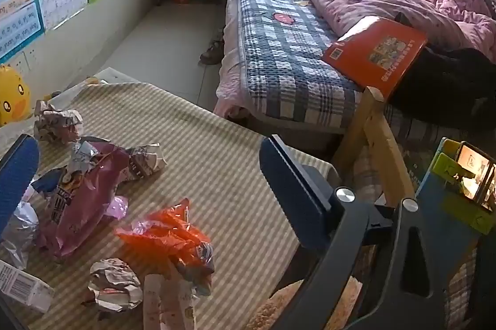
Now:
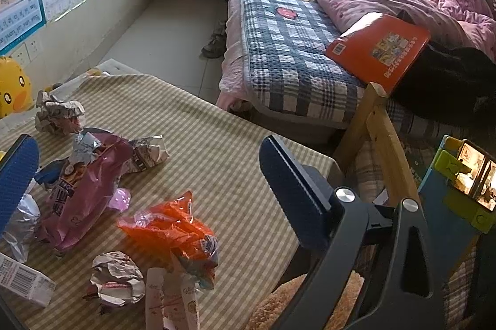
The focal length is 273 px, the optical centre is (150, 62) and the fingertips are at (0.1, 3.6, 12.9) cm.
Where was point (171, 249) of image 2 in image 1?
[168, 256]
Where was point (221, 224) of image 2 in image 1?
[219, 231]
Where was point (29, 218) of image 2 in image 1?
[28, 226]
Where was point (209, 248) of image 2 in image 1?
[205, 255]
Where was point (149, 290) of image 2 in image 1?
[147, 296]
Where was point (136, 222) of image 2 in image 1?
[133, 230]
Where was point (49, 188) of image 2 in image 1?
[48, 196]
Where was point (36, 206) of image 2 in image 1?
[34, 214]
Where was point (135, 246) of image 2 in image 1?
[133, 253]
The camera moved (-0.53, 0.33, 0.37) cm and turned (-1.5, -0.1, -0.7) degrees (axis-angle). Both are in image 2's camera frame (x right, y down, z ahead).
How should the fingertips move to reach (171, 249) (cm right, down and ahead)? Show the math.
Match in image 1: (168, 256)
Lens distortion: too large to triangulate
Depth ≈ 23.8 cm
Right of the camera ≈ 2.2 cm
Down from the camera ≈ 19.9 cm
Offset = (right, down, depth) - fingertips = (2.2, 19.9, 23.8) - (0.1, 3.6, 12.9) = (2.1, 16.3, 10.9) cm
Between the fingers? no
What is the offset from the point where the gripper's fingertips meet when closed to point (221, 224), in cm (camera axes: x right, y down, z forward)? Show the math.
Match in image 1: (219, 231)
Lens distortion: too large to triangulate
Depth ≈ 29.6 cm
Right of the camera ≈ 9.2 cm
Down from the camera ≈ 20.8 cm
Offset = (right, down, depth) - fingertips = (9.2, 20.8, 29.6) - (0.1, 3.6, 12.9) = (9.1, 17.2, 16.7) cm
Between the fingers? no
